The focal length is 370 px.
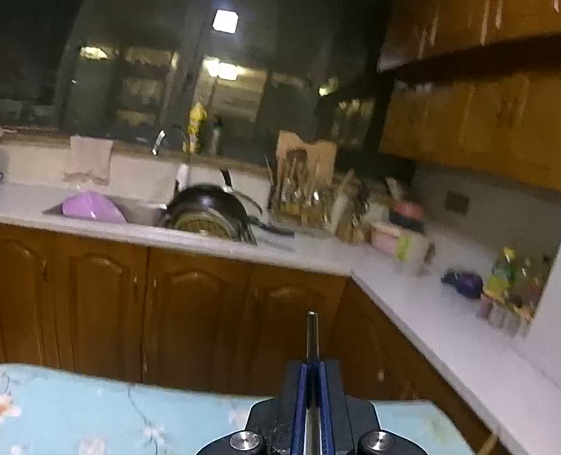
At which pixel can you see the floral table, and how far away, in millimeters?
[45, 440], 352 millimeters

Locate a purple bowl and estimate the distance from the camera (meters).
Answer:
(93,208), 1.285 meters

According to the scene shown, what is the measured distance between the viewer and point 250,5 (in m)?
1.702

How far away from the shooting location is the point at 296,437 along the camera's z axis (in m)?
0.074

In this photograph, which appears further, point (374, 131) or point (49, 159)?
point (374, 131)

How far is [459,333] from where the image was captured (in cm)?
90.0

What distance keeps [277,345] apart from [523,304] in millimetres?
905

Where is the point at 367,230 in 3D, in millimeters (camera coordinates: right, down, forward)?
(424, 12, 1775)

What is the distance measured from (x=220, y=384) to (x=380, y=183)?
1.344 meters

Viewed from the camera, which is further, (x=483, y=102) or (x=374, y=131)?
(x=374, y=131)

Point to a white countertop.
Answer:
(386, 273)

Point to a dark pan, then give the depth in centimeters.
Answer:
(207, 205), 130.2 centimeters

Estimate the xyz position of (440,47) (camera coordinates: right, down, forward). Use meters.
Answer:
(0.600, -0.728, 1.226)

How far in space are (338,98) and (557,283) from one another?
4.780ft

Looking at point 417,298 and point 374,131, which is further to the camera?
point 374,131

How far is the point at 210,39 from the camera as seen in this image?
67.35 inches

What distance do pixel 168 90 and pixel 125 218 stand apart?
2.313 feet

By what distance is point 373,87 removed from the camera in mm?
1910

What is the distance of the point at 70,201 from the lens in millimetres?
1285

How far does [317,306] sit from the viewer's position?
133.2cm

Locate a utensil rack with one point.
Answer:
(302, 190)

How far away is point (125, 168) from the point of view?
1.609 metres

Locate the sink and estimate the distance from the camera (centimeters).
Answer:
(135, 211), 152.0 centimeters
